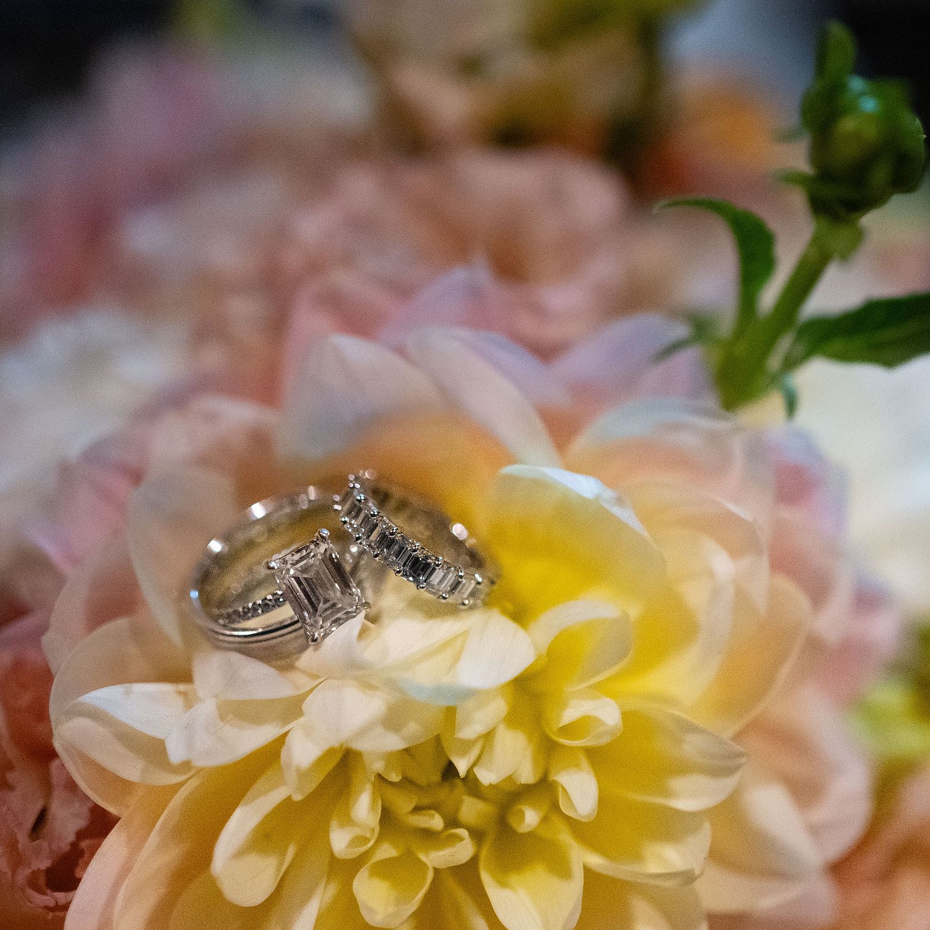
| the green flower bud at pixel (858, 136) breadth | 1.3 cm |
| range to the green leaf at pixel (886, 329) | 17.6 cm |
| the green flower bud at pixel (858, 136) tip-to-tip length | 2.2 cm |
